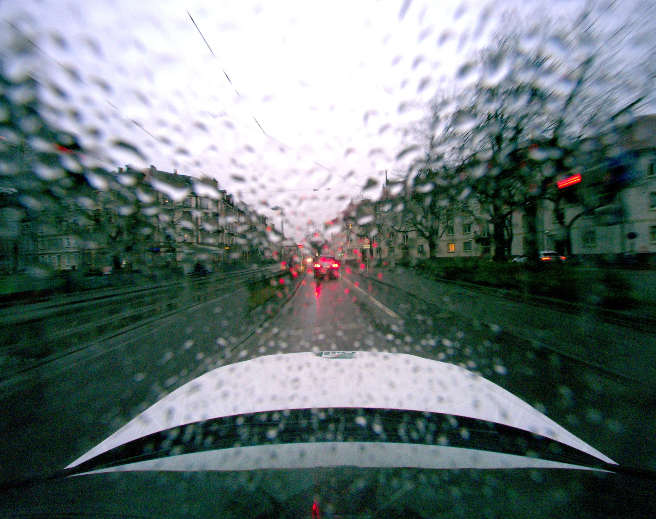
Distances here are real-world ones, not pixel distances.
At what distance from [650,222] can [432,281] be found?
1028 inches

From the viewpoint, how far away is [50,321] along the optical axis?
6.87ft

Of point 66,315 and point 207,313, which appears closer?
point 66,315

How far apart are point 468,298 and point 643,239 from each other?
91.7 feet

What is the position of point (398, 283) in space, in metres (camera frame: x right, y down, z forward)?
(3.58, 1.37, 13.24)

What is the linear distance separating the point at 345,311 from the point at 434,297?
409cm

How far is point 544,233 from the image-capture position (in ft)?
103

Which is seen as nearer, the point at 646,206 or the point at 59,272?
the point at 59,272

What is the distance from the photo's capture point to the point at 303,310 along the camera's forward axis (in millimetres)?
7489

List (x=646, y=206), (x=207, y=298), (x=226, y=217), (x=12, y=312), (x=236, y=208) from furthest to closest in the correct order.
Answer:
1. (x=236, y=208)
2. (x=226, y=217)
3. (x=646, y=206)
4. (x=207, y=298)
5. (x=12, y=312)

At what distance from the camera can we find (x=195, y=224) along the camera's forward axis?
5140 cm

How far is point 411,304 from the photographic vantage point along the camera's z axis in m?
8.18

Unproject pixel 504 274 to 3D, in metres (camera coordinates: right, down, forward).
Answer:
(7.35, 0.69, 10.48)

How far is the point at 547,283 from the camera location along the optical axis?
24.7ft

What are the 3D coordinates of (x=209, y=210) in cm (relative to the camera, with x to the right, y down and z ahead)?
(-2649, -999, 5270)

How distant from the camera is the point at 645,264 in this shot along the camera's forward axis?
69.3 feet

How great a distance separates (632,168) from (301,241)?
108 ft

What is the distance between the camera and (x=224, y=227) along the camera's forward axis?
58.4m

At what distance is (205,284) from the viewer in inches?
935

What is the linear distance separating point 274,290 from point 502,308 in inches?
283

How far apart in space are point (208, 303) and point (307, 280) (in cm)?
945

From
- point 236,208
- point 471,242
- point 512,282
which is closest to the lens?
point 512,282

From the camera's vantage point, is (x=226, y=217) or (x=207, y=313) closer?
(x=207, y=313)
